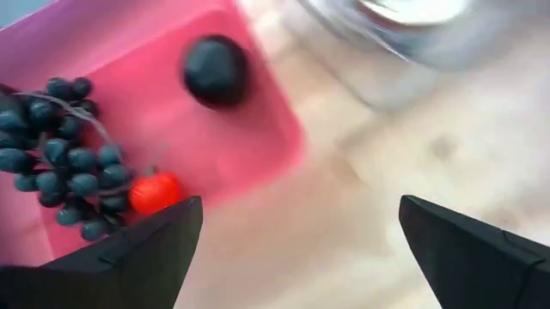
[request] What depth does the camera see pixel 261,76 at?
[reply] 24.4 cm.
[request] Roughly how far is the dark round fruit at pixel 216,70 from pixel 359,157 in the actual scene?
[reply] 12.9 cm.
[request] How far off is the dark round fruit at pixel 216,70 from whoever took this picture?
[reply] 19.9 cm.
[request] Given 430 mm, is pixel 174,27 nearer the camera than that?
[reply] Yes.
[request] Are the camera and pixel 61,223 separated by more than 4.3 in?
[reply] Yes.
